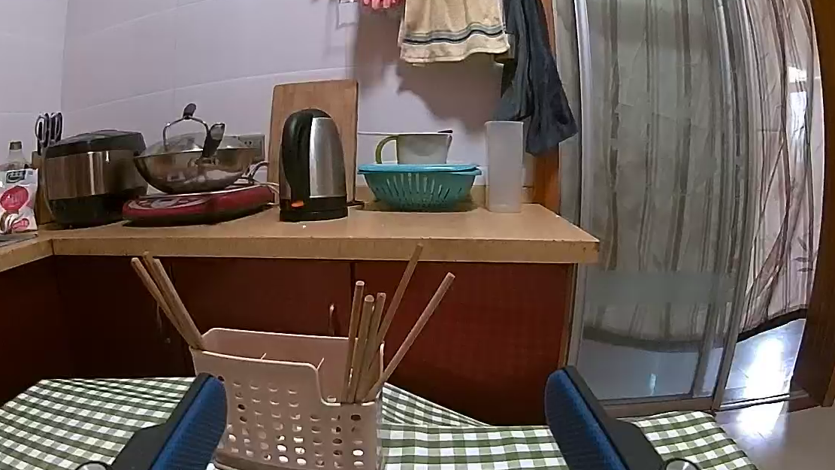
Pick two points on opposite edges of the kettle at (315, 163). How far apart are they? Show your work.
Physical span ~ 13.3 cm
Opposite edges: (280, 166), (343, 162)
Span in pixels = sqrt((343 - 280)**2 + (166 - 162)**2) = 63 px
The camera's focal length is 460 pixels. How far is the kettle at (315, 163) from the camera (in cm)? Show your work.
Depth = focal length * physical span / span in pixels = 460 * 13.3 / 63 = 97.1 cm
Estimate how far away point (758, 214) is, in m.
1.370
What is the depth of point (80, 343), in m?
0.900
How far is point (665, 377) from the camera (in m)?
1.532
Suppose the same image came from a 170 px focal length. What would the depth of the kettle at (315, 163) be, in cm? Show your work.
Depth = focal length * physical span / span in pixels = 170 * 13.3 / 63 = 35.9 cm
